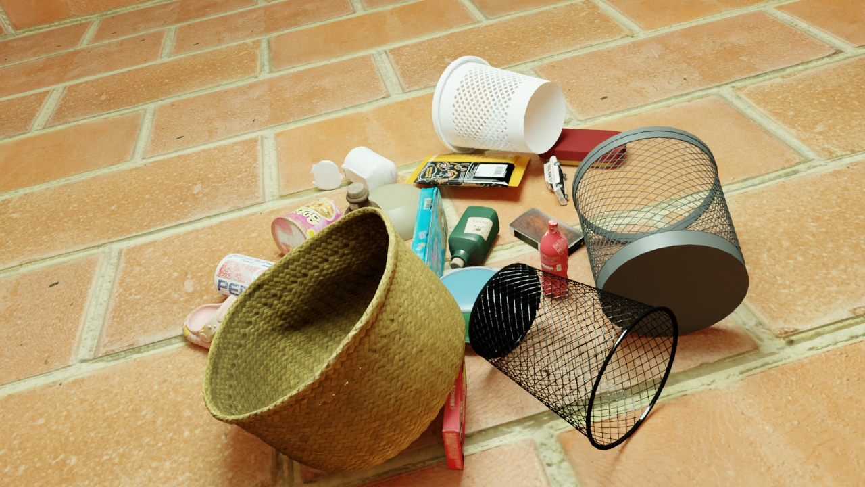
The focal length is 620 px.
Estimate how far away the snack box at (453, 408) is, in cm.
79.8
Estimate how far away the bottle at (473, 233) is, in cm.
105.7
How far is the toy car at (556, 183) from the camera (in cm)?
117.4
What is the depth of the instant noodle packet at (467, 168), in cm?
123.4
